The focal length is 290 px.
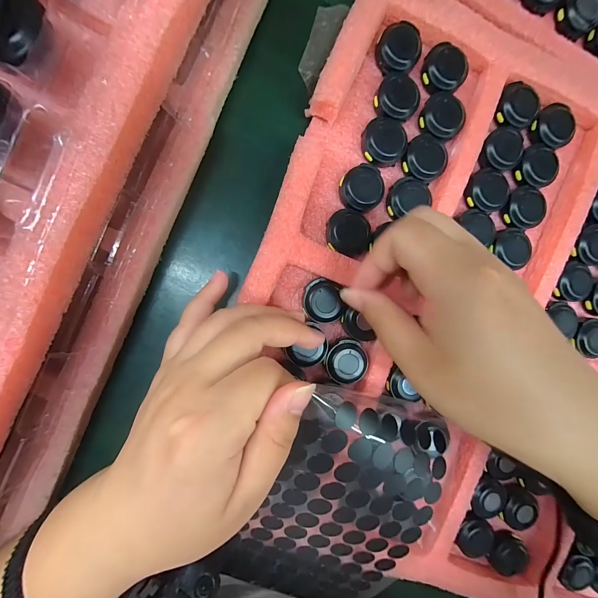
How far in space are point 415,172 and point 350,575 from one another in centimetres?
27.6

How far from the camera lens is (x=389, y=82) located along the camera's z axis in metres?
0.197

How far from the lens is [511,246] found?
0.696ft

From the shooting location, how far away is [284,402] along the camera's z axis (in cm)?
12.5

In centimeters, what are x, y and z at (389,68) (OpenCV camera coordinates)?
(6.2, -15.8, 20.1)

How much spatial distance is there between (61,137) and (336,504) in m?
0.223

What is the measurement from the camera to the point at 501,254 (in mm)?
212

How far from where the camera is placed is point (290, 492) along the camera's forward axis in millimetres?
163

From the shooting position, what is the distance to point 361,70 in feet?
0.666

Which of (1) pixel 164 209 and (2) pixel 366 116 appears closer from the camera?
(1) pixel 164 209

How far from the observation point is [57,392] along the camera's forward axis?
175 mm

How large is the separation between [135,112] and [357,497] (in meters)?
0.225

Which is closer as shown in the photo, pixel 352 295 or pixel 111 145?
pixel 111 145

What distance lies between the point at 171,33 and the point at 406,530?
11.57 inches

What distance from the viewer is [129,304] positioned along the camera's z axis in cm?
18.3

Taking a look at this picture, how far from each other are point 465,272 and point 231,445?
117 millimetres

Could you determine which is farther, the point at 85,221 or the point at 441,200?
the point at 441,200

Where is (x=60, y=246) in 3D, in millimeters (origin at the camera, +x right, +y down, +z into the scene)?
(-105, -23, 129)

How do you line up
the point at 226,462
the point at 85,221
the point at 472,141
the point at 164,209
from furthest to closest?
1. the point at 472,141
2. the point at 164,209
3. the point at 85,221
4. the point at 226,462

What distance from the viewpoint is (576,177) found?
0.720 ft

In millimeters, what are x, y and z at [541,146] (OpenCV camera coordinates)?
(176, -110, 212)

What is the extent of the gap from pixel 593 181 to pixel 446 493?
25.5 centimetres

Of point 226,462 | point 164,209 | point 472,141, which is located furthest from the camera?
point 472,141
